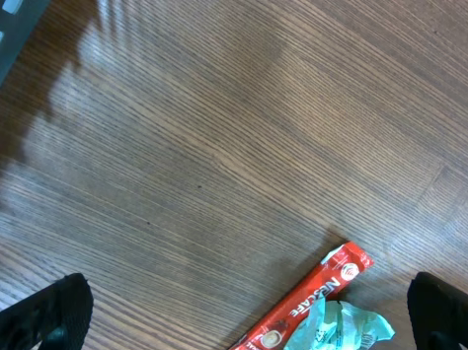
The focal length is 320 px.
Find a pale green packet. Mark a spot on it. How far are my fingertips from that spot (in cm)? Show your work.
Where the fingertips would meet: at (248, 291), depth ~ 9.5 cm
Pale green packet: at (340, 330), depth ~ 22.5 cm
Forward = object depth - fingertip depth = 22.5 - 9.5 = 13.0 cm
Right of the fingertips ~ 6.3 cm
Down from the fingertips ~ 7.4 cm
Distance = sqrt(forward**2 + right**2 + down**2) = sqrt(13.0**2 + 6.3**2 + 7.4**2) = 16.2 cm
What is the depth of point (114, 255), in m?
0.235
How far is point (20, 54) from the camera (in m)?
0.202
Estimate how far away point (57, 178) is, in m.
0.219
